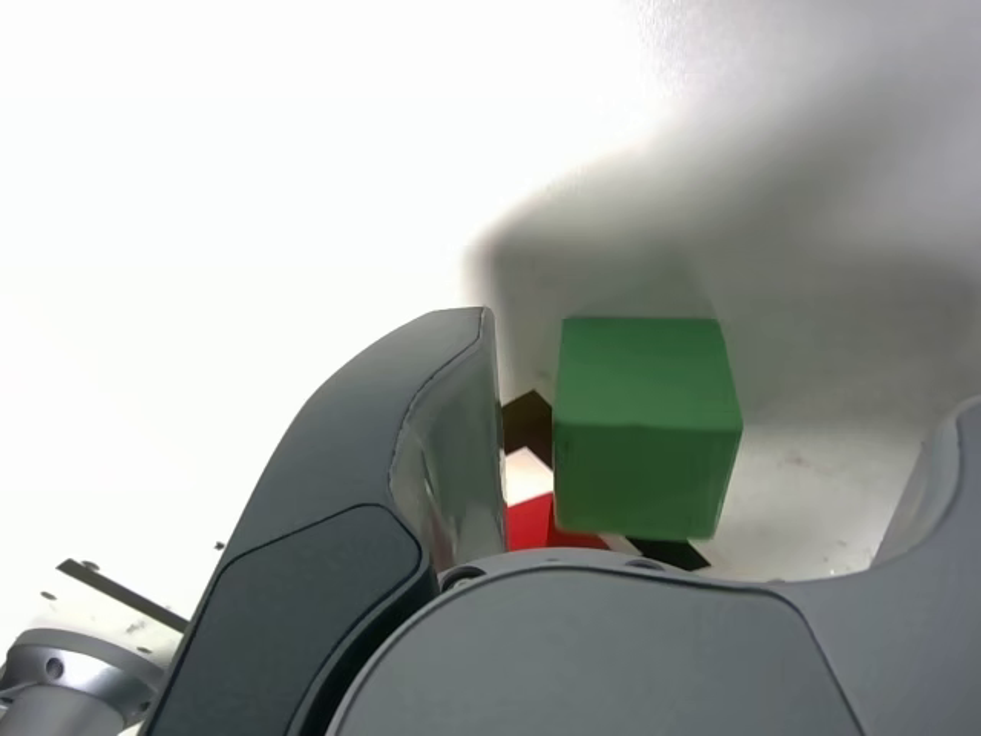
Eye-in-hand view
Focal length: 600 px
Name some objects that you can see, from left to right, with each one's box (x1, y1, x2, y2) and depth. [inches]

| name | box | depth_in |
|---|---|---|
| red block | [506, 494, 609, 550] | 8.0 |
| green cube | [553, 319, 742, 540] | 5.0 |

